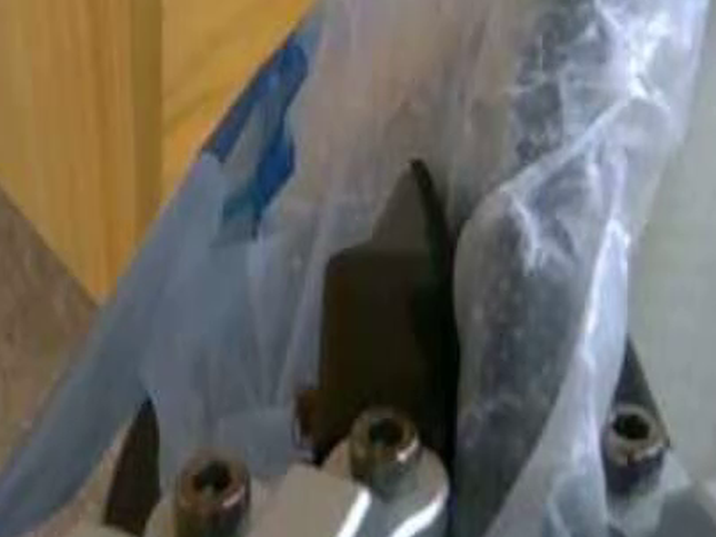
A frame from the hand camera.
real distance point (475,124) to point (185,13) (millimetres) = 301
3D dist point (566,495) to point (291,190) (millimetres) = 84
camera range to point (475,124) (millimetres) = 120
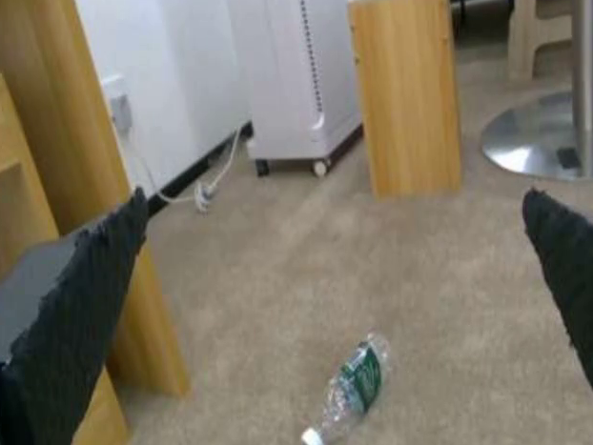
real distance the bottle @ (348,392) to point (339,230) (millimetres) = 525
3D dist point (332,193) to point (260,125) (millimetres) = 343
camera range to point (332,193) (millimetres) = 1367
